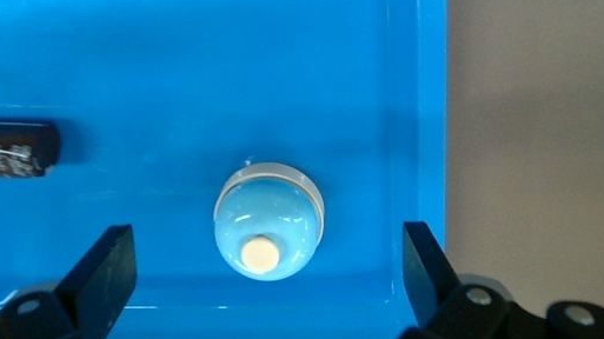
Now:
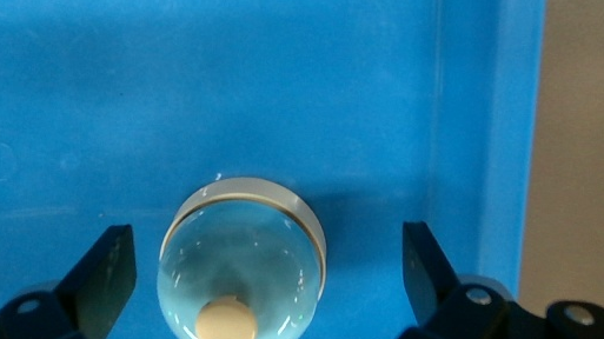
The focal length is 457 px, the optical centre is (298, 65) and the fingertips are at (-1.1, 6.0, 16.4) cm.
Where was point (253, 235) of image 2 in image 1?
[274, 200]
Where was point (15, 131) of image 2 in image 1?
[113, 138]
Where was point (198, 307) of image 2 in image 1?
[242, 246]
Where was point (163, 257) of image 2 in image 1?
[216, 217]
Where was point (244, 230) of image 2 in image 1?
[268, 197]
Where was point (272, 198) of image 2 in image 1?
[285, 175]
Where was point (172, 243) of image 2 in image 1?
[222, 207]
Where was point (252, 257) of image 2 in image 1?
[274, 213]
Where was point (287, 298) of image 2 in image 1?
[298, 238]
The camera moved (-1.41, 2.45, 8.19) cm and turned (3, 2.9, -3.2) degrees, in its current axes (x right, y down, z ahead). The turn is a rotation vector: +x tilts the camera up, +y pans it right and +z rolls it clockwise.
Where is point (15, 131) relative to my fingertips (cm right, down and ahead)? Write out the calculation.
Same point in image 1: (113, 138)
Lens distortion: small
Without the rotation = (113, 138) rotated by (-3, -2.9, 3.2) degrees = (79, 153)
Disparity in x = 79 - 15 = 64 px
Pixels from centre = 79 - 298 = -219 px
Depth = (focal length * move right - pixels from centre * move ahead) / disparity = (457 * (-1.41) - (-219) * 8.19) / 64 = (-644.37 - (-1793.61)) / 64 = 1149.24 / 64 = 18.0 cm
Right of the camera: about -11.3 cm
Down from the camera: about 2.6 cm
Offset = (right, down, depth) - fingertips = (-11.3, 2.6, 18.0) - (-1.1, 6.0, 16.4) = (-10.2, -3.4, 1.6) cm
Between the fingers? no
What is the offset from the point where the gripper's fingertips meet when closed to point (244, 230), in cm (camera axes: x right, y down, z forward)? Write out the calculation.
Same point in image 1: (268, 197)
Lens distortion: small
Without the rotation = (268, 197) rotated by (-3, -2.9, 3.2) degrees = (236, 221)
Disparity in y = 221 - 230 = -9 px, too small to triangulate
Depth by eye: about 15.7 cm
Right of the camera = (x - centre x) * depth / focal length = (244 - 298) * 15.7 / 457 = -1.9 cm
Down from the camera = (y - centre y) * depth / focal length = (230 - 65) * 15.7 / 457 = 5.7 cm
Offset = (right, down, depth) - fingertips = (-1.9, 5.7, 15.7) - (-1.1, 6.0, 16.4) = (-0.8, -0.3, -0.7) cm
Between the fingers? yes
